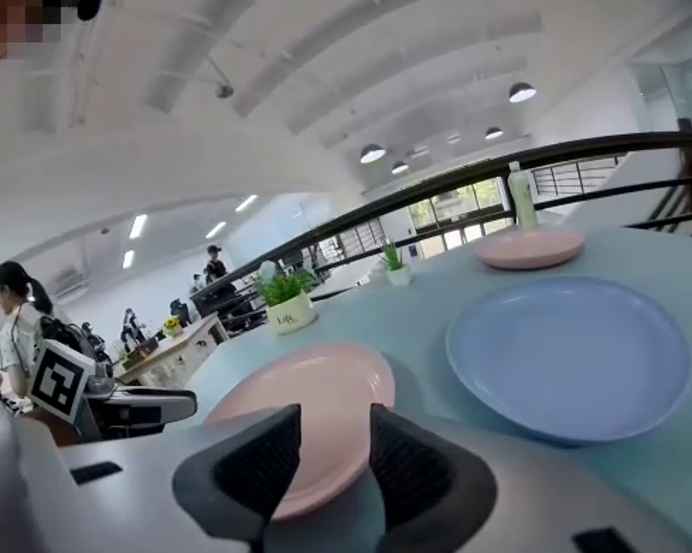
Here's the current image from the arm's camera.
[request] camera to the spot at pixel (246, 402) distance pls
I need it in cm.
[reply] Approx. 25.5 cm.
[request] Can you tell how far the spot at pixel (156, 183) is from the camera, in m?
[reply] Approx. 1.974 m.
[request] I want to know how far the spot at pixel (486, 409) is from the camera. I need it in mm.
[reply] Approx. 142 mm.
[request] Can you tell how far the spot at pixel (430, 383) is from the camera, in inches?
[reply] Approx. 7.9 in.
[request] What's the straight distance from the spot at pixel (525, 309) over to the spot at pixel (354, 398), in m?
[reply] Approx. 0.241 m.
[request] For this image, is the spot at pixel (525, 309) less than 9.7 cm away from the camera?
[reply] No.
